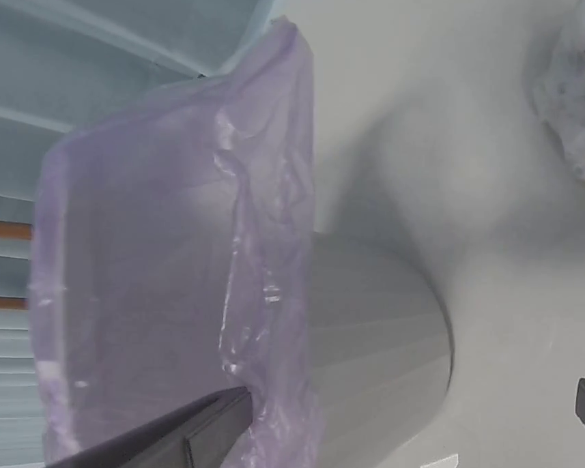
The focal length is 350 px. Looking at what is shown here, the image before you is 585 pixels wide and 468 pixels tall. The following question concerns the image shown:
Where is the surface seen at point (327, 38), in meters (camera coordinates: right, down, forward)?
(0.032, -0.248, 0.420)

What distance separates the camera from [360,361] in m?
0.18

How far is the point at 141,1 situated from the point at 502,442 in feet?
2.10

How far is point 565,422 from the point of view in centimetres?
16.8

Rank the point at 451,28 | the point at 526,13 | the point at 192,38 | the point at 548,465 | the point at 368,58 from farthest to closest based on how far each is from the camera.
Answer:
the point at 192,38
the point at 368,58
the point at 451,28
the point at 526,13
the point at 548,465

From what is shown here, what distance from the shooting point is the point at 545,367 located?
18.5 centimetres

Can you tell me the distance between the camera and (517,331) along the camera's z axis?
0.669 feet

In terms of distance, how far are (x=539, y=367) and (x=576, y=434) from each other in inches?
2.13

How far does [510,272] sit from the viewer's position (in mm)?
212

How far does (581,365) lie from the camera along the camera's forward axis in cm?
16.5

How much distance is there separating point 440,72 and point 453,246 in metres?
0.16

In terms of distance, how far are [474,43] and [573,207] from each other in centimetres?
17.1

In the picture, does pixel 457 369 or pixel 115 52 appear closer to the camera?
pixel 457 369

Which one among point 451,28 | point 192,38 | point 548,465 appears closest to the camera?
point 548,465

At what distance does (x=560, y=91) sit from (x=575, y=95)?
0.60 inches

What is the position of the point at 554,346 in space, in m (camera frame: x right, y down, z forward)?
(0.165, 0.078, 0.181)

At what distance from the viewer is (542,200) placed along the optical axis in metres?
0.20

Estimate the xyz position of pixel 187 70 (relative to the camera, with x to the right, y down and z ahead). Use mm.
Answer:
(-205, -289, 631)

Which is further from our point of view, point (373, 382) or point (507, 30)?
point (507, 30)

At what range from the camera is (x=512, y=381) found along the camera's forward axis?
20.2cm

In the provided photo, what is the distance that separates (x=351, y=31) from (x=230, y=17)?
0.786 feet

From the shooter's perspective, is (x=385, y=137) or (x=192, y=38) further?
(x=192, y=38)

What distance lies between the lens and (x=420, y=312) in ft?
0.74
